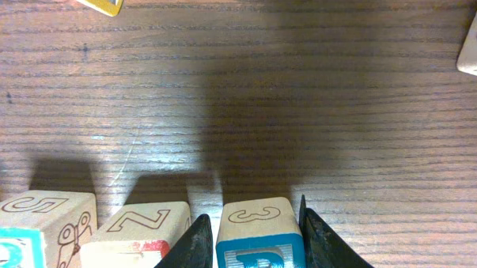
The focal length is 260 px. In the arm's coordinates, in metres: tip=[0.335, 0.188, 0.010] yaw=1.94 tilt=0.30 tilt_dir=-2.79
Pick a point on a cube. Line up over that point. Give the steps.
Cube: pixel (259, 242)
Going straight down, the gripper lands at: (250, 235)
Error right in the image: about 0.003 m
Error up in the image: about 0.004 m
Image right, in the arm's axes = (cos(yaw), sin(yaw)) = (cos(1.94), sin(1.94)) = (-0.361, 0.933)
Image up, in the arm's axes = (-sin(yaw), cos(yaw)) = (-0.933, -0.361)
Move = error right * image right + error up * image up = 0.003 * (-0.361, 0.933) + 0.004 * (-0.933, -0.361) = (-0.005, 0.001) m
New position = tip + move = (0.335, 0.188) + (-0.005, 0.001) = (0.330, 0.189) m
Distance to move = sqrt((-0.005)^2 + 0.001^2) = 0.005 m
Already lined up (within 0.02 m)? 0.005 < 0.02, so yes
